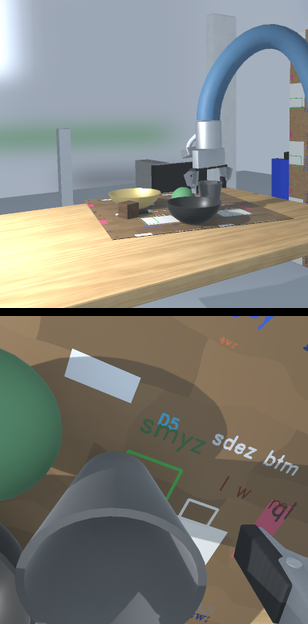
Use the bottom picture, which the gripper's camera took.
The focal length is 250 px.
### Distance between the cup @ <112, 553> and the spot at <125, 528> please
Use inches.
0.8 inches

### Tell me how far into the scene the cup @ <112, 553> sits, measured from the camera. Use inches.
5.4 inches

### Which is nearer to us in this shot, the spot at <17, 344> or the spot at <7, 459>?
The spot at <7, 459>

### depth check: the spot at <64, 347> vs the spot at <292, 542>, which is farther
The spot at <292, 542>

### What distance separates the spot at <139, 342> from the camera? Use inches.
5.0 inches

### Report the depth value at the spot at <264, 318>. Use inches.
5.2 inches

